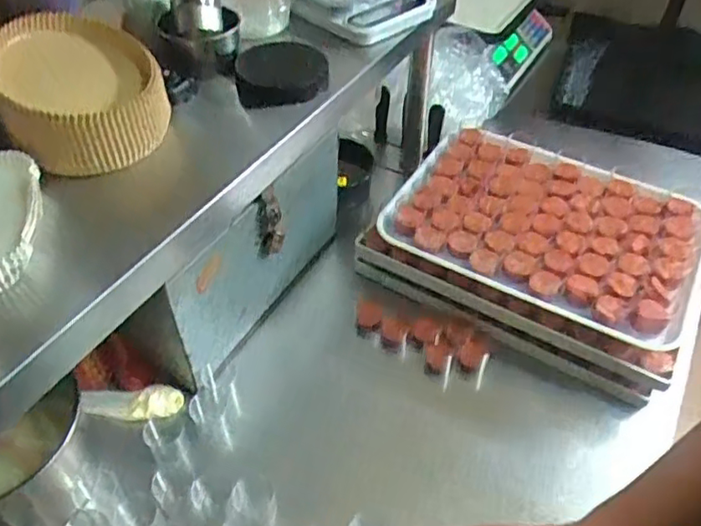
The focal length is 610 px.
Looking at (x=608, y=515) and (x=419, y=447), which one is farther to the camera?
(x=419, y=447)

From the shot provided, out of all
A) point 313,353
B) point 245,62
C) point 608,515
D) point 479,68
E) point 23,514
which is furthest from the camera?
point 479,68

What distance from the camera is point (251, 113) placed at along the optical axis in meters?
0.712

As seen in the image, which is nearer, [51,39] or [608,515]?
[608,515]

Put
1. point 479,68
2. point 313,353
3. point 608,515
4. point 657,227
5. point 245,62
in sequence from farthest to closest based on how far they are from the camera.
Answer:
point 479,68
point 313,353
point 657,227
point 245,62
point 608,515

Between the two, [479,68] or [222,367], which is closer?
[222,367]

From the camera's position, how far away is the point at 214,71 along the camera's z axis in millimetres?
700

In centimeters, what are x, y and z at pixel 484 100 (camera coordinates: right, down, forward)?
(25.4, -30.7, 113.6)

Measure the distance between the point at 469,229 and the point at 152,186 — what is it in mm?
422

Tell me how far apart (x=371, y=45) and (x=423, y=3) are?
9.9 cm

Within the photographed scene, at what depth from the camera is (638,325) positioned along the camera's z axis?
723 millimetres

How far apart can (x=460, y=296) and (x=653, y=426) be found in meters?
0.286

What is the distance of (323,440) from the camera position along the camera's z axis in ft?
2.544

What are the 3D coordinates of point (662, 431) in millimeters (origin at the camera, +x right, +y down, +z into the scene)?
(381, 205, 730)

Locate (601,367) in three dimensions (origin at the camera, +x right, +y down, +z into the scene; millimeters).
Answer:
(322, 134, 770)

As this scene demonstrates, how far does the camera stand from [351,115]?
1040 millimetres

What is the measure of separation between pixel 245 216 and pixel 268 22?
26.2 centimetres

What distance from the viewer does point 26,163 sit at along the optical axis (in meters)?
0.562

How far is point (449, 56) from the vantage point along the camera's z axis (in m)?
1.102

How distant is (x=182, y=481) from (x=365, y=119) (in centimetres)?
66.2

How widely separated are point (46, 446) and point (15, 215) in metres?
0.306

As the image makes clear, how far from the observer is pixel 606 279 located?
0.763 m

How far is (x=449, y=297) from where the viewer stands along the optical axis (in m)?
0.836
